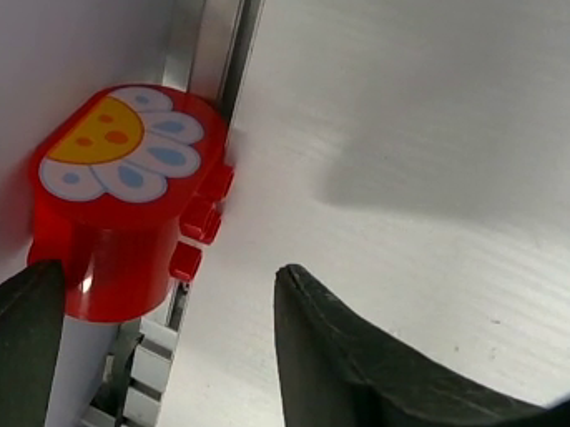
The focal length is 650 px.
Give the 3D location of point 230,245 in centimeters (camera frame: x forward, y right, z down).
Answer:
(18.7, -1.6, 0.9)

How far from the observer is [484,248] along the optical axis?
163mm

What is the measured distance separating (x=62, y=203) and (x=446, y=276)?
0.096 metres

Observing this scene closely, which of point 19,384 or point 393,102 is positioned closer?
point 19,384

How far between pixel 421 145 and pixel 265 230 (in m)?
0.049

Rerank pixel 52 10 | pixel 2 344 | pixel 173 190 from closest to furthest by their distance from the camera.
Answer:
pixel 2 344 < pixel 52 10 < pixel 173 190

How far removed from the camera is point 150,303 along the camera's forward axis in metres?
0.155

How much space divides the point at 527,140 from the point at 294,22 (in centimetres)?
5.5

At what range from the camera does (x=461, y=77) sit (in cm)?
14.2

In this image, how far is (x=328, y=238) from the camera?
17.5cm

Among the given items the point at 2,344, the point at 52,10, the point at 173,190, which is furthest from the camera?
the point at 173,190

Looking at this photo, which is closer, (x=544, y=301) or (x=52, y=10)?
(x=52, y=10)

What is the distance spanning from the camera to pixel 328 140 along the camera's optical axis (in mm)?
159

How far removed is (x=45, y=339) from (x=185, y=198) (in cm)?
4.4

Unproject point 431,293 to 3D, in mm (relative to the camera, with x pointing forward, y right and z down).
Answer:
(175, 37, 20)

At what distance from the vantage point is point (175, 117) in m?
0.168

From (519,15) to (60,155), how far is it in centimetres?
10.0

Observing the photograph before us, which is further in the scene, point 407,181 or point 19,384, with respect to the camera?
point 407,181

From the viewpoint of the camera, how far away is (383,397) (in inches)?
3.00

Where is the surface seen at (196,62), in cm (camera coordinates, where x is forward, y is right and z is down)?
(17.5, -2.4, -4.1)

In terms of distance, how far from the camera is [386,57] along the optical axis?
14.4 centimetres

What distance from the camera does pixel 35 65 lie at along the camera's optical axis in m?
0.129
